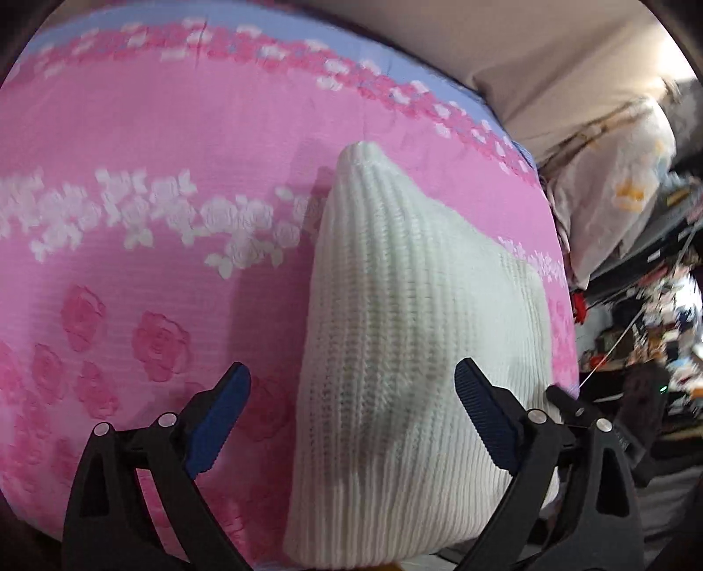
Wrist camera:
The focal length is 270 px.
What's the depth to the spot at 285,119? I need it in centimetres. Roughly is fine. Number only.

20

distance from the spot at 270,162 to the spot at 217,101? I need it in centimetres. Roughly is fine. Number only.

8

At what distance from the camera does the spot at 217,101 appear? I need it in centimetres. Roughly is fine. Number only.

17

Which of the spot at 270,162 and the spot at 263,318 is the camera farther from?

spot at 270,162

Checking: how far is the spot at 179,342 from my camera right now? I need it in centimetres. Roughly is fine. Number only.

12

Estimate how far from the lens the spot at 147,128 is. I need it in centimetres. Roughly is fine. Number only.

13

